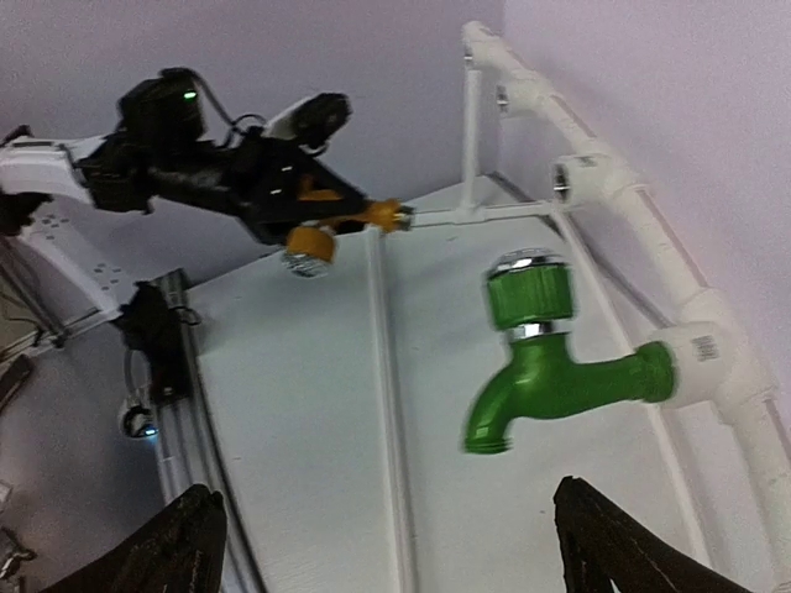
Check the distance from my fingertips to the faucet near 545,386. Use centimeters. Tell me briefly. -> From the end effector fingertips to the faucet near 545,386 it is 8.7 centimeters.
